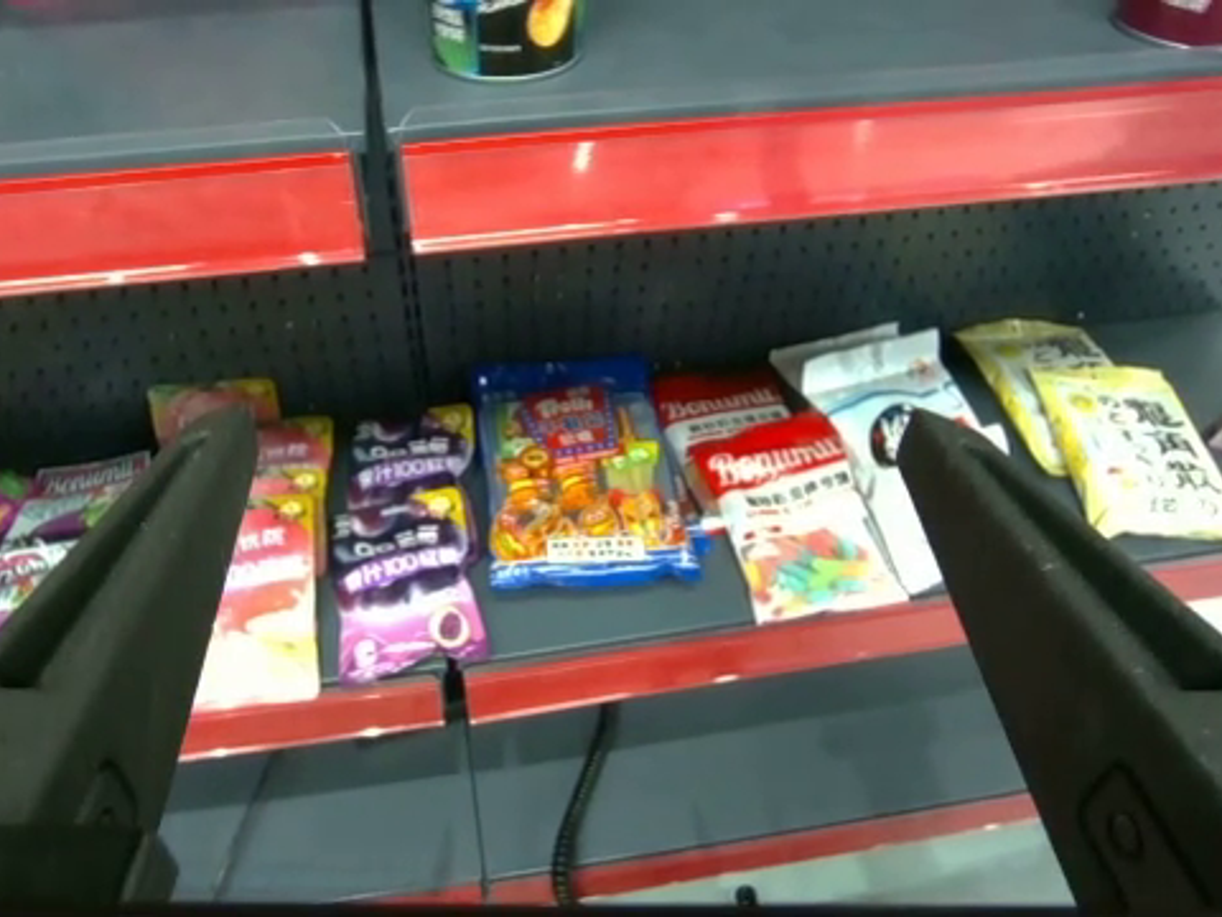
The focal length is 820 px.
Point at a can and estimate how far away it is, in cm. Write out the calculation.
Pixel: (502, 39)
Endpoints: (434, 40), (579, 40)
Span in pixels = 579 − 434 = 145 px
Actual span ≈ 6.0 cm
Depth = focal length × actual span ÷ span in pixels = 820 × 6.0 ÷ 145 = 33.9 cm
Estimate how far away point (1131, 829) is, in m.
0.081
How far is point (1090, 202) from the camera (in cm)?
76.8
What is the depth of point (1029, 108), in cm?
32.5
